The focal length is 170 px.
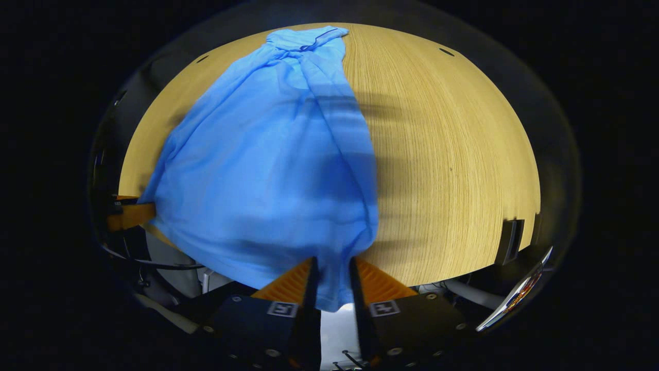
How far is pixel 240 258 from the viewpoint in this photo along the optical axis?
0.124m

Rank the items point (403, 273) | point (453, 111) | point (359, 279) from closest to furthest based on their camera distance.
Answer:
point (359, 279)
point (403, 273)
point (453, 111)

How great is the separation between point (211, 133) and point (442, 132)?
26.3cm

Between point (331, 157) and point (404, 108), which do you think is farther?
point (404, 108)

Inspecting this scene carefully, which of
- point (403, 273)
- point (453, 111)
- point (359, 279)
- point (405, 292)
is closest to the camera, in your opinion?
point (405, 292)

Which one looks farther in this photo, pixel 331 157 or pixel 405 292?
pixel 331 157

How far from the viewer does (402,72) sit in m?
0.178

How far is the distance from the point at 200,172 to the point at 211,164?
0.062 ft

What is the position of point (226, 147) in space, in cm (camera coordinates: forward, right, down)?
(13.7, -10.5, -4.9)

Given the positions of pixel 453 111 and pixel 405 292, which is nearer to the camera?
pixel 405 292

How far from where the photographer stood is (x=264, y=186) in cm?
13.5

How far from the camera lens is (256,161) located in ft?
0.455

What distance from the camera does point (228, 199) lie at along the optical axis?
0.133m

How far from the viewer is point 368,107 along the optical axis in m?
0.163

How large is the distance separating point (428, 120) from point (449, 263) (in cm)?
18.4

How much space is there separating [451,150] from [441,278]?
15.8cm

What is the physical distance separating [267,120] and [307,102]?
0.046 meters

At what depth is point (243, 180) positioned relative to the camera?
5.36 inches

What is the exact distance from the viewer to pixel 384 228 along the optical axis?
0.135 metres

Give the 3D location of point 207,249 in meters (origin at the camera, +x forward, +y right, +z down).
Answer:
(0.123, -0.125, 0.068)

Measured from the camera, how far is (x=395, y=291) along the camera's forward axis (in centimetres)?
7.8

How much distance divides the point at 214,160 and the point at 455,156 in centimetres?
26.0

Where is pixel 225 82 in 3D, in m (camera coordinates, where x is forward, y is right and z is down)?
(0.142, -0.141, -0.163)
